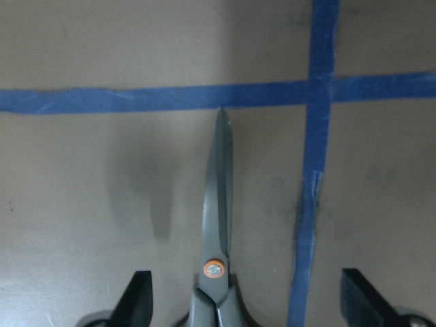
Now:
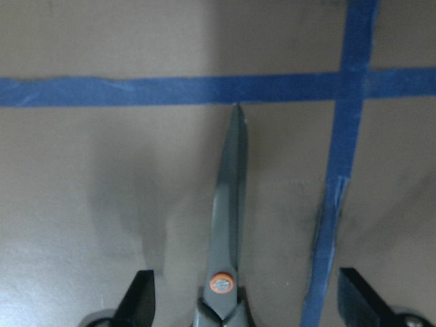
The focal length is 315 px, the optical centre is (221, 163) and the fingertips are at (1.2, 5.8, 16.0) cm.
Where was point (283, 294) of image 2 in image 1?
[271, 280]
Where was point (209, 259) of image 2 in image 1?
[202, 247]
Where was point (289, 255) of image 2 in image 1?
[274, 244]
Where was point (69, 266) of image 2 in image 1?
[79, 256]
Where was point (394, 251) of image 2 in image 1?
[368, 240]
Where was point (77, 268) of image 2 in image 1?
[86, 257]
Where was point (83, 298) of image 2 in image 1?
[91, 286]
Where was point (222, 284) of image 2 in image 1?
[214, 270]
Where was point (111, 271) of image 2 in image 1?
[116, 260]
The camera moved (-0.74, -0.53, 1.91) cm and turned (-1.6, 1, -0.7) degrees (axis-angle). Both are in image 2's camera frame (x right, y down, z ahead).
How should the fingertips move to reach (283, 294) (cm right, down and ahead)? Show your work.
In image 1: (271, 280)
Lens distortion: small
Without the rotation = (271, 280) rotated by (1.6, -1, 0.7) degrees = (264, 270)
Shift in y = 270 − 294 = -24 px
Pixels from centre = 270 − 163 = 107 px
Depth = (focal length × move down − pixels from centre × move ahead) / shift = (315 × (-0.53) − 107 × 1.91) / (-24) = (-166.95 − 204.37) / (-24) = -371.32 / (-24) = 15.5 cm
Right of the camera = (x − centre x) × depth / focal length = (283 − 221) × 15.5 / 315 = 3.1 cm
Down from the camera = (y − centre y) × depth / focal length = (294 − 163) × 15.5 / 315 = 6.4 cm
From the fingertips = (right, down, depth) − fingertips = (3.1, 6.4, 15.5) − (1.2, 5.8, 16.0) = (1.9, 0.6, -0.5) cm
Between the fingers? yes
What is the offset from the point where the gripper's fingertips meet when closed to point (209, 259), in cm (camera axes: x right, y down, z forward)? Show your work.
In image 1: (202, 247)
Lens distortion: small
Without the rotation = (202, 247) rotated by (1.6, -1, 0.7) degrees = (196, 237)
Shift in y = 237 − 259 = -22 px
Pixels from centre = 237 − 163 = 74 px
Depth = (focal length × move down − pixels from centre × move ahead) / shift = (315 × (-0.53) − 74 × 1.91) / (-22) = (-166.95 − 141.34) / (-22) = -308.29 / (-22) = 14.0 cm
Right of the camera = (x − centre x) × depth / focal length = (209 − 221) × 14.0 / 315 = -0.5 cm
Down from the camera = (y − centre y) × depth / focal length = (259 − 163) × 14.0 / 315 = 4.3 cm
From the fingertips = (right, down, depth) − fingertips = (-0.5, 4.3, 14.0) − (1.2, 5.8, 16.0) = (-1.7, -1.5, -2.0) cm
Between the fingers? maybe
